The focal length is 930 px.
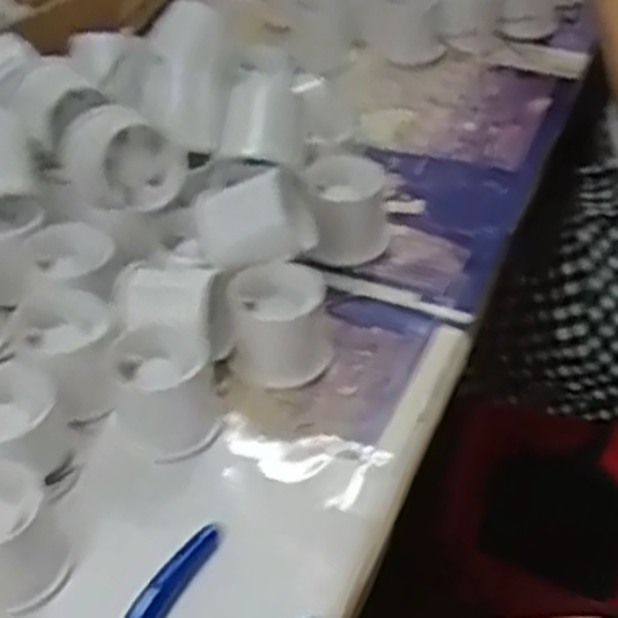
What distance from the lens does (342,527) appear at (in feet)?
1.546

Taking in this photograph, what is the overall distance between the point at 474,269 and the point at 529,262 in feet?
0.769

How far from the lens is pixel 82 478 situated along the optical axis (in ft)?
1.594

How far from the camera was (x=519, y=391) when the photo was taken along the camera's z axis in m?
0.887

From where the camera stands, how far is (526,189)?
717mm

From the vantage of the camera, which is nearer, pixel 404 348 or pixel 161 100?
pixel 404 348

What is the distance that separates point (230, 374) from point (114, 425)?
0.071 meters

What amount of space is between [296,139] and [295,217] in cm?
8.1

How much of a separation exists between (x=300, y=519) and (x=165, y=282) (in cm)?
15.3

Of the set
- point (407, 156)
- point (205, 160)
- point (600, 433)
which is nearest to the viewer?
point (205, 160)

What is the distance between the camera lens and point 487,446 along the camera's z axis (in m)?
0.999

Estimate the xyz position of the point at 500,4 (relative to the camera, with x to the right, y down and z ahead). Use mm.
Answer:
(168, -264, 842)

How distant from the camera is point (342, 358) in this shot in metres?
0.546

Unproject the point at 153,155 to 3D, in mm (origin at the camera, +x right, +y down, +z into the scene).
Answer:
(-88, -87, 554)

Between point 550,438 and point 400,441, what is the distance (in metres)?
0.527

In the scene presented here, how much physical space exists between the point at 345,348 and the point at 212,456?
0.107 m

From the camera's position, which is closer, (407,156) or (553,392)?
(407,156)

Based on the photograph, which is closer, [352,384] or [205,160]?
[352,384]

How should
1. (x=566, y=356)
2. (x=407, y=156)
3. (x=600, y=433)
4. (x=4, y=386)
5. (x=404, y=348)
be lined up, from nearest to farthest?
(x=4, y=386) → (x=404, y=348) → (x=407, y=156) → (x=566, y=356) → (x=600, y=433)

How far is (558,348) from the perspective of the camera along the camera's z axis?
83.0 cm

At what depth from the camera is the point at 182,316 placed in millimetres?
509

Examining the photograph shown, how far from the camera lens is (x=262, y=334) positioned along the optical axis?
0.509 meters

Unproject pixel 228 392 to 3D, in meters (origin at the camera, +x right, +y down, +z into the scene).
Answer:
(-0.045, 0.048, 0.528)
